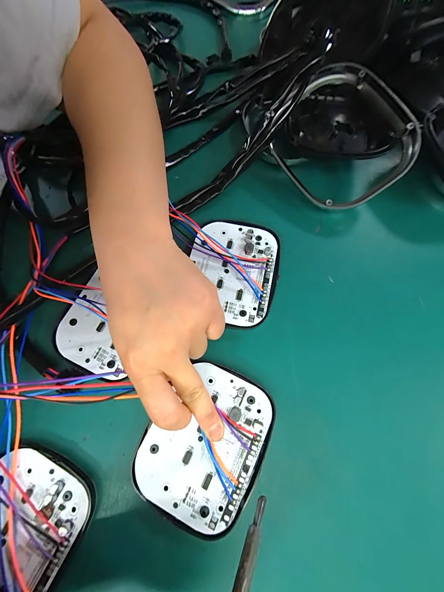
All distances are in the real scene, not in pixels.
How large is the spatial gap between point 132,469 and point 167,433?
0.034 metres

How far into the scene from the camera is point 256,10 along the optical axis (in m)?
0.398

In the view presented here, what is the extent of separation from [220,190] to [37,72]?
17.3cm

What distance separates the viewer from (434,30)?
25.5 cm

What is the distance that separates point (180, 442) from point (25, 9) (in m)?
0.323

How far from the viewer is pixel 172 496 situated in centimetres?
17.3

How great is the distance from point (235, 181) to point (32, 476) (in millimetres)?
315

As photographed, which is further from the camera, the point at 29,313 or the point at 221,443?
the point at 29,313

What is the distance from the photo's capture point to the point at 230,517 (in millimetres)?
168

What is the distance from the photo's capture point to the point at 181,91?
0.330m

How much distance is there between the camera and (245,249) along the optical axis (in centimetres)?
23.7

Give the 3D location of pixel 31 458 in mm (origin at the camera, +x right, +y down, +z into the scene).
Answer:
(-146, 124, 183)

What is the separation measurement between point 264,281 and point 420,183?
7.81 inches

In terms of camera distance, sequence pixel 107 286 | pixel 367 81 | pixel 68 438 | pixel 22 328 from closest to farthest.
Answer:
pixel 107 286
pixel 68 438
pixel 22 328
pixel 367 81

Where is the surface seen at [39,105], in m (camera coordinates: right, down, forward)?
(-0.160, -0.167, 0.209)

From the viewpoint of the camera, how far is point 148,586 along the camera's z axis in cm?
16.3

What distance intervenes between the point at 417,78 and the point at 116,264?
1.445 ft

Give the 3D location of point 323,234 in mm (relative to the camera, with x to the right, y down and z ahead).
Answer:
(107, -64, 252)

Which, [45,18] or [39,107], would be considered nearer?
[45,18]

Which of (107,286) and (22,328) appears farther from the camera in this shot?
(22,328)

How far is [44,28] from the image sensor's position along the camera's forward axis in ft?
0.563

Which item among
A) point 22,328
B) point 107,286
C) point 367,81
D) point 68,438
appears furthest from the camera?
point 367,81

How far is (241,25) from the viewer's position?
0.401 metres
